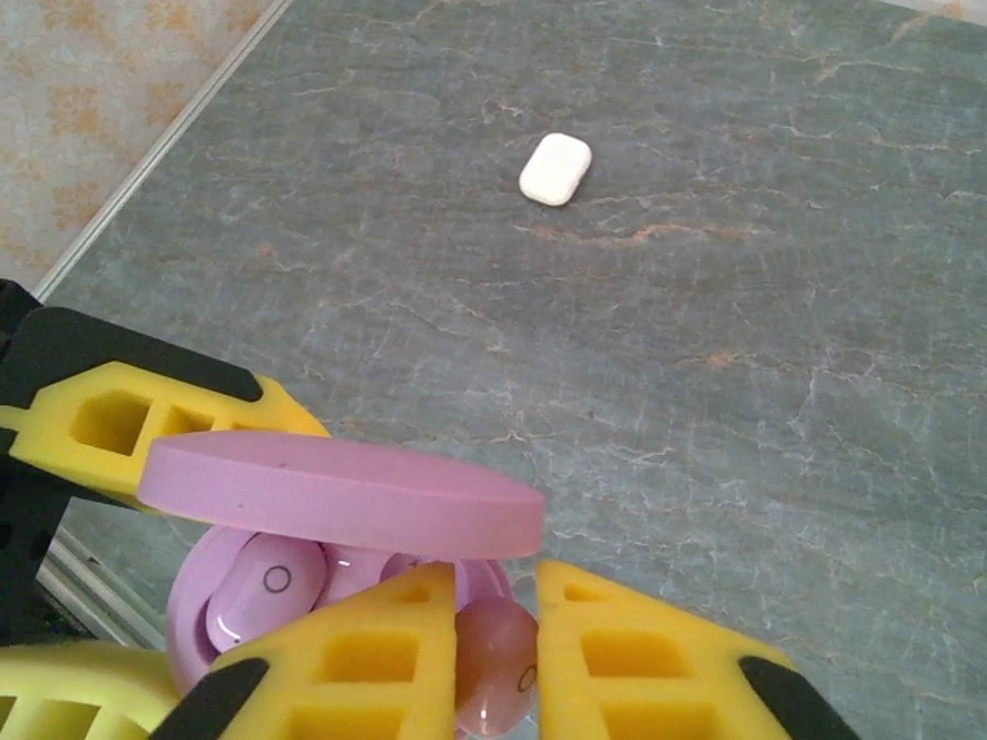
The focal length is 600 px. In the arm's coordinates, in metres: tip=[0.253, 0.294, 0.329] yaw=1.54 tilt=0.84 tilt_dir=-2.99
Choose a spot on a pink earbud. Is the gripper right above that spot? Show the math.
Pink earbud: pixel (275, 578)
Going straight down, the gripper lands at: (502, 591)
Error right in the image ≈ -0.036 m
Error up in the image ≈ 0.002 m
Image right, in the arm's axes = (cos(yaw), sin(yaw)) = (cos(1.54), sin(1.54)) = (0.031, 1.000)
Image up, in the arm's axes = (-sin(yaw), cos(yaw)) = (-1.000, 0.031)
Move = error right × image right + error up × image up = -0.036 × (0.031, 1.000) + 0.002 × (-1.000, 0.031) = (-0.003, -0.036) m
Target = tip + move = (0.253, 0.294) + (-0.003, -0.036) = (0.250, 0.258) m
Distance to move = √((-0.003)² + (-0.036)²) = 0.036 m
Lined up (within 0.02 m)? 0.036 ≥ 0.02, so no
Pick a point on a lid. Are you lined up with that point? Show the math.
Lid: pixel (358, 494)
Going straight down, the gripper lands at: (502, 591)
Error right in the image ≈ -0.013 m
Error up in the image ≈ 0.012 m
Image right, in the arm's axes = (cos(yaw), sin(yaw)) = (cos(1.54), sin(1.54)) = (0.031, 1.000)
Image up, in the arm's axes = (-sin(yaw), cos(yaw)) = (-1.000, 0.031)
Move = error right × image right + error up × image up = -0.013 × (0.031, 1.000) + 0.012 × (-1.000, 0.031) = (-0.012, -0.013) m
Target = tip + move = (0.253, 0.294) + (-0.012, -0.013) = (0.241, 0.281) m
Distance to move = √((-0.012)² + (-0.013)²) = 0.018 m
Lined up (within 0.02 m)? 0.018 < 0.02, so yes
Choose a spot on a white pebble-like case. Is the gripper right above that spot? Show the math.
White pebble-like case: pixel (549, 178)
Going straight down, the gripper lands at: (502, 591)
Error right in the image ≈ -0.019 m, ignoring height (the point only appears right of the landing spot because of the viewpoint)
Error up in the image ≈ 0.304 m
Image right, in the arm's axes = (cos(yaw), sin(yaw)) = (cos(1.54), sin(1.54)) = (0.031, 1.000)
Image up, in the arm's axes = (-sin(yaw), cos(yaw)) = (-1.000, 0.031)
Move = error right × image right + error up × image up = -0.019 × (0.031, 1.000) + 0.304 × (-1.000, 0.031) = (-0.305, -0.010) m
Target = tip + move = (0.253, 0.294) + (-0.305, -0.010) = (-0.052, 0.284) m
Distance to move = √((-0.305)² + (-0.010)²) = 0.305 m
Lined up (within 0.02 m)? 0.305 ≥ 0.02, so no
